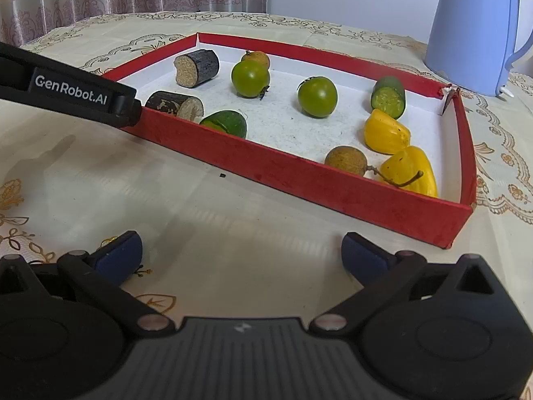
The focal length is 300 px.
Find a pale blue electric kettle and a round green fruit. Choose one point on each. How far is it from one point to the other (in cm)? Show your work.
Pale blue electric kettle: at (471, 48), depth ≈ 32.2 cm
Round green fruit: at (317, 94), depth ≈ 24.0 cm
Gap in the image plane ≈ 29.1 cm
Depth gap = 32.2 − 24.0 = 8.2 cm
Straight-line distance = √(gap in the image plane² + depth gap²) = √(29.1² + 8.2²) = 30.2 cm
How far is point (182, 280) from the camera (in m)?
0.13
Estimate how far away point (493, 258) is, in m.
0.13
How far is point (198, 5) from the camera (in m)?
1.13
